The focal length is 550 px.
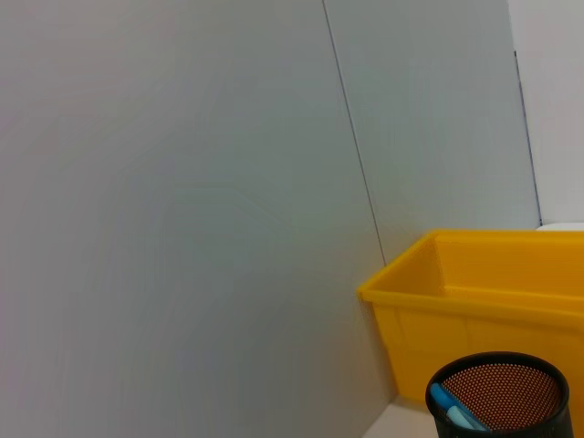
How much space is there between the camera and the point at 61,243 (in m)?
0.293

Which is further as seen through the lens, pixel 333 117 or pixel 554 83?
pixel 554 83

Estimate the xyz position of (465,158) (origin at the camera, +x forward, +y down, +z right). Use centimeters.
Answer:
(64.5, -7.3, 20.8)

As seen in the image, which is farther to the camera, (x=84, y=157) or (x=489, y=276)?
(x=489, y=276)

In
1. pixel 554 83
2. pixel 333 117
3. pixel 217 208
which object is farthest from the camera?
pixel 554 83

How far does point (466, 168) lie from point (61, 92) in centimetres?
48.2

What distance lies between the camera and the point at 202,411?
36.2cm

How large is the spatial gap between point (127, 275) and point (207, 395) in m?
0.102

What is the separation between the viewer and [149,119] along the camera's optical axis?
330 mm

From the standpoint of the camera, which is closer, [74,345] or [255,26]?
[74,345]

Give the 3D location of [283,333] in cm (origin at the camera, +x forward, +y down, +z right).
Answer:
(41.7, 8.5, -0.1)

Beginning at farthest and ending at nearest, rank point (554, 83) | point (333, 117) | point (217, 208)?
1. point (554, 83)
2. point (333, 117)
3. point (217, 208)

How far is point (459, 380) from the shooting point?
37.3 centimetres

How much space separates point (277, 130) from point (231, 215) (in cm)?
7.8

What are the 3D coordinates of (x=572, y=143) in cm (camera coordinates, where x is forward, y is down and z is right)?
(76.0, -10.5, 38.9)

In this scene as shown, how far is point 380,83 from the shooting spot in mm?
512

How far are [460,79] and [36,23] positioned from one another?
0.480m

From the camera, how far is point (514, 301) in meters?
0.531

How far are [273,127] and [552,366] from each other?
0.790 ft

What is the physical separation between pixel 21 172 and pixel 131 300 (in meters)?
0.094

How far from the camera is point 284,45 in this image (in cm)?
41.6

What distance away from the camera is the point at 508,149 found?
739 millimetres

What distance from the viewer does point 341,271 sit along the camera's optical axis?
470 millimetres
